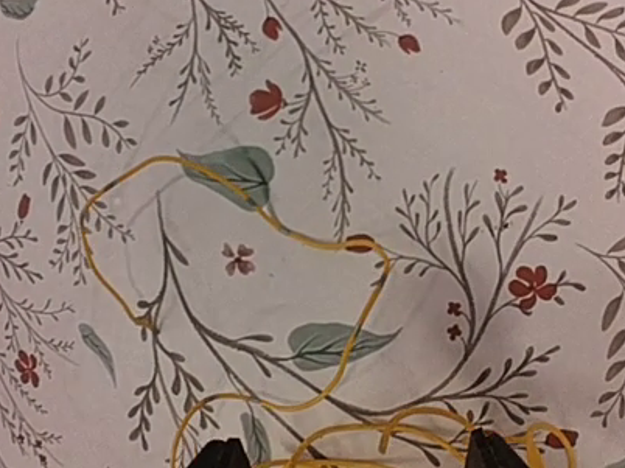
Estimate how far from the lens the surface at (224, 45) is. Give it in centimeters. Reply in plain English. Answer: From the lens, the surface at (224, 45) is about 16.4 cm away.
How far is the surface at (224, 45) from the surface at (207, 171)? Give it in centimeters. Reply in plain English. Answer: The real-world distance between the surface at (224, 45) and the surface at (207, 171) is approximately 4.2 cm.
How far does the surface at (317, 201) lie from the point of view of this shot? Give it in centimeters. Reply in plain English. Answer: The surface at (317, 201) has a depth from the camera of 15.6 cm.
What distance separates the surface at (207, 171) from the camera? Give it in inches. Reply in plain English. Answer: The surface at (207, 171) sits 6.5 in from the camera.
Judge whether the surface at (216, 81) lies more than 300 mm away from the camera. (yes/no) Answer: No.
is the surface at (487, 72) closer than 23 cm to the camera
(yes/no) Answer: Yes.
